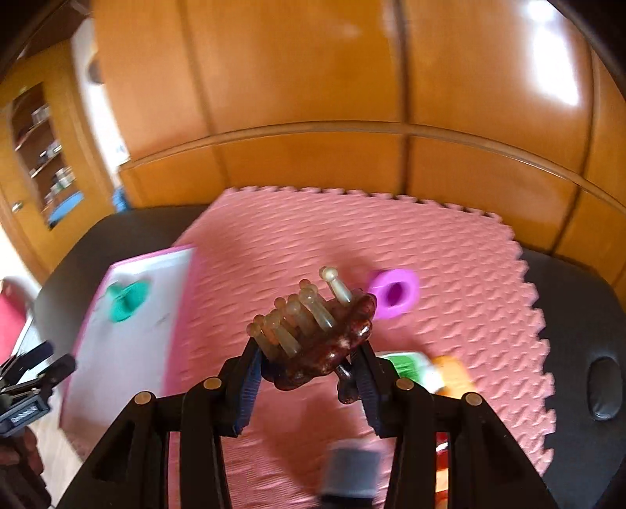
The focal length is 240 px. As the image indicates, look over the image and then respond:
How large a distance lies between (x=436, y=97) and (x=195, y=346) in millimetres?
476

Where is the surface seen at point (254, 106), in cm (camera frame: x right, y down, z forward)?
(-9.7, -30.6, 35.7)

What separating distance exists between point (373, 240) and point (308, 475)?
0.971ft

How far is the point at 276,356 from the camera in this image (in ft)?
0.315

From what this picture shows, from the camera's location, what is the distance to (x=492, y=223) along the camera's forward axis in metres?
0.328

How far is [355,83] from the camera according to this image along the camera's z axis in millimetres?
284

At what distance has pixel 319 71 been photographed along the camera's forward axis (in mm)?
282

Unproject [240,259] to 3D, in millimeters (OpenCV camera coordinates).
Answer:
(-97, -20, 334)

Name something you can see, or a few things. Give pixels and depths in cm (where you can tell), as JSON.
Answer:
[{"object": "dark counter", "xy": [575, 298]}, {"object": "purple flanged ring", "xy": [393, 293]}, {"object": "pink foam mat", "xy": [450, 255], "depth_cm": 29.3}]

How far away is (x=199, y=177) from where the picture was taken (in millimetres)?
521

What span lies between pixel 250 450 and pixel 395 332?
0.181 meters

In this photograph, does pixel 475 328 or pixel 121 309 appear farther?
pixel 121 309

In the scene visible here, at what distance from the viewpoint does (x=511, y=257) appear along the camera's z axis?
27.3 centimetres

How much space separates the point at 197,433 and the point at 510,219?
531mm

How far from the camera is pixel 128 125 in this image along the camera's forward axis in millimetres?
437

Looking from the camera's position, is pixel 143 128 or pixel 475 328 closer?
pixel 475 328

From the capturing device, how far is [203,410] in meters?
0.062

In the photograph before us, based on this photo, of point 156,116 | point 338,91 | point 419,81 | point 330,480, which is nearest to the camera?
point 330,480
